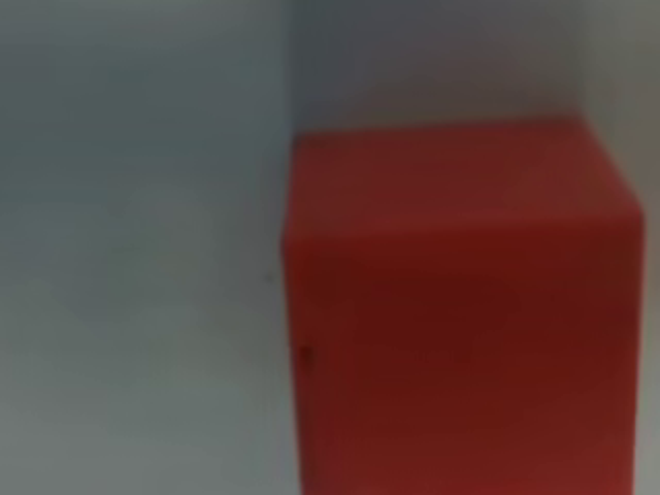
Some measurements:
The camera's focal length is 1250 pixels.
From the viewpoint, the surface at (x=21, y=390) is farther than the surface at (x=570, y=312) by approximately five centimetres.
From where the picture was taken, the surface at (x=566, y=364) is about fifteen centimetres away.
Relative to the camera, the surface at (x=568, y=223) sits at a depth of fourteen centimetres.
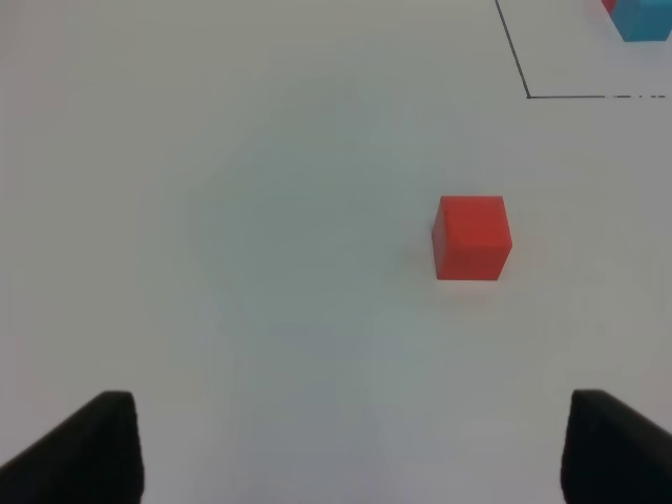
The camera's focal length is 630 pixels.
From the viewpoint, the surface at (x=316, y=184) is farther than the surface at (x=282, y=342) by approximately eight centimetres.
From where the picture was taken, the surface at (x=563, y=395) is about thirty-seven centimetres away.
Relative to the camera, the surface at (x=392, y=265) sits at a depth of forty-two centimetres.
